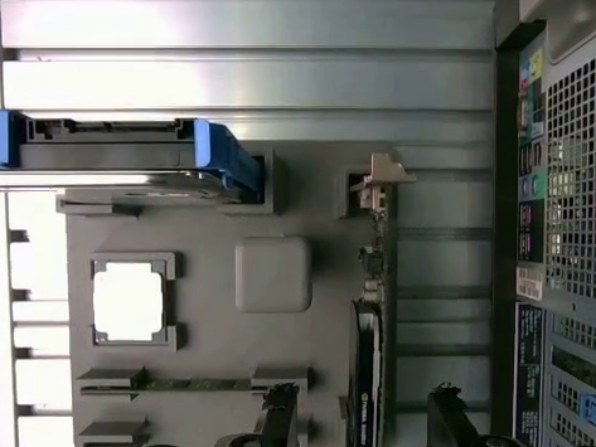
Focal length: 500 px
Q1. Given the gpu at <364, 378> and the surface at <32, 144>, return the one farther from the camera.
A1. The gpu at <364, 378> is the farther one.

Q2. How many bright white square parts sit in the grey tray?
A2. Just one

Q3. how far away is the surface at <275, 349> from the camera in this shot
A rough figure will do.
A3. 13 inches, roughly.

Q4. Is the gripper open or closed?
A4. The gripper is open.

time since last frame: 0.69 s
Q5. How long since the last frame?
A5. It has been 0.69 s since the last frame.

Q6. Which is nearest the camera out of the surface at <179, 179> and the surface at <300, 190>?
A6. the surface at <179, 179>

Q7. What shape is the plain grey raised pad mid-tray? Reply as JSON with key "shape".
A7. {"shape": "rounded square"}

